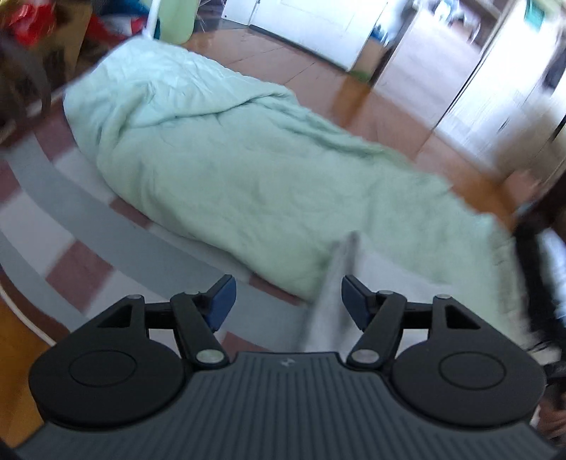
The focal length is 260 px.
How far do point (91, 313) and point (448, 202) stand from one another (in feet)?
2.461

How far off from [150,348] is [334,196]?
37.8 cm

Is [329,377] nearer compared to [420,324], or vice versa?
[329,377]

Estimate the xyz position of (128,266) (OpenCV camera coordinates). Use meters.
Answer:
(-0.168, 0.035, 0.248)

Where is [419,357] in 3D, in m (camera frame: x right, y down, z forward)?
(0.035, 0.033, 0.059)

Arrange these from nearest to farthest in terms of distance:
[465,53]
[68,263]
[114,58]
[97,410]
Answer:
[97,410] → [68,263] → [114,58] → [465,53]

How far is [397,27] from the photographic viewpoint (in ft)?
3.494

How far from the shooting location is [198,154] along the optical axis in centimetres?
32.7

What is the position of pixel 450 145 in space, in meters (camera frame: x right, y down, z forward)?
(1.047, -0.562, 1.401)

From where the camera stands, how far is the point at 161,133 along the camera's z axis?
1.054 feet

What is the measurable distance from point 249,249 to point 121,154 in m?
0.214

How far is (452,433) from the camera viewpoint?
0.034 meters

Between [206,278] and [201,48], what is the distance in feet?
2.967

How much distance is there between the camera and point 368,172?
51.9 cm

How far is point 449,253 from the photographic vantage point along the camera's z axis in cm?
48.2

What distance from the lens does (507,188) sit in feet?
4.166

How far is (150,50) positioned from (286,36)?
126.9 centimetres

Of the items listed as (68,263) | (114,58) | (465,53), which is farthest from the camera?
(465,53)

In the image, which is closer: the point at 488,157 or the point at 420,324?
the point at 420,324

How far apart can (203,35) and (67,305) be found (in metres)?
1.172

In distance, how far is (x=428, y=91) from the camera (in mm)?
1220

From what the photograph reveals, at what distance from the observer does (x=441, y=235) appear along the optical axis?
50.4 cm

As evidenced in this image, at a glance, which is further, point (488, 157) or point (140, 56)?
point (488, 157)
